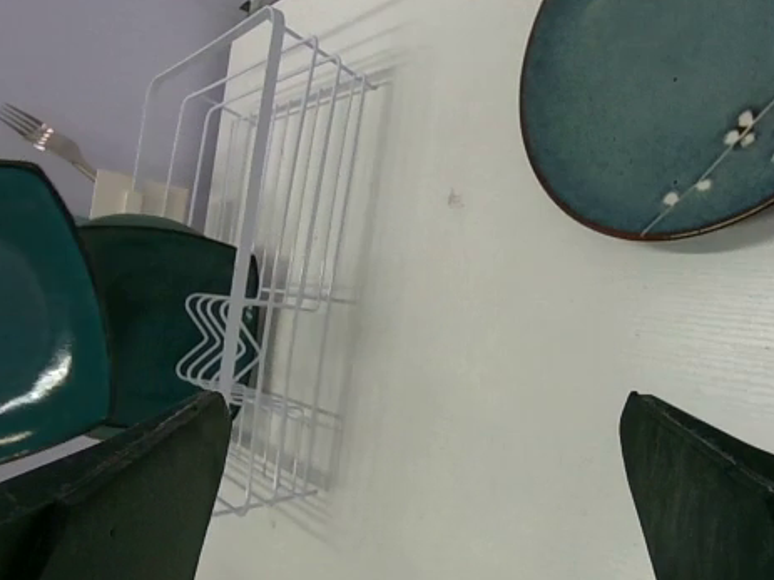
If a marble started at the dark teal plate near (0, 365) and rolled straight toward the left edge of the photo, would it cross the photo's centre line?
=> no
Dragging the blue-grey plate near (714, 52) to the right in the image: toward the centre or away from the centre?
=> away from the centre
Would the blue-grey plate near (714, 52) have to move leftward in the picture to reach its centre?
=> yes
